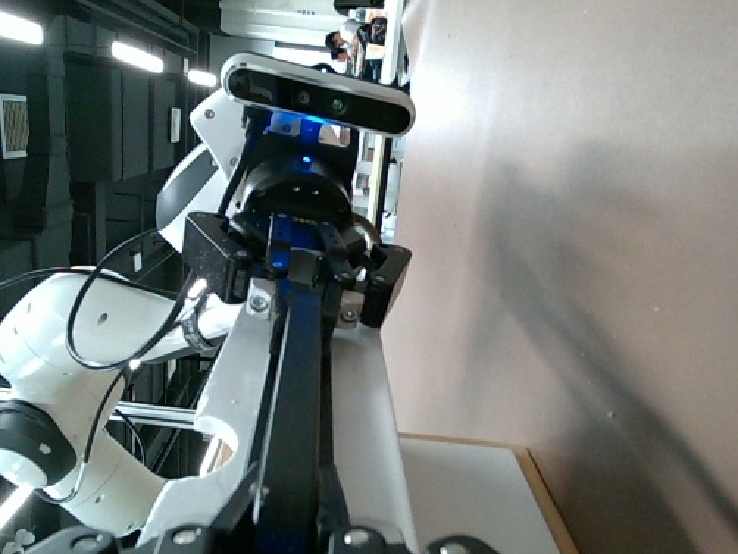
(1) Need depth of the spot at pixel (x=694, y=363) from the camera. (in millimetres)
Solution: around 239 millimetres
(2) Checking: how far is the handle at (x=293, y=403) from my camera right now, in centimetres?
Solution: around 16.6 centimetres
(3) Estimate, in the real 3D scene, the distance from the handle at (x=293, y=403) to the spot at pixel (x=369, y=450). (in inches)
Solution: around 1.7 inches
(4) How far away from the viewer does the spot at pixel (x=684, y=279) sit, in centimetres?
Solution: around 25.2 centimetres
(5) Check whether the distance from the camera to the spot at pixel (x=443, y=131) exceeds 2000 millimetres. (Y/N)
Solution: N
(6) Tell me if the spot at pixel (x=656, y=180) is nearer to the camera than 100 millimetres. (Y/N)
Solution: N
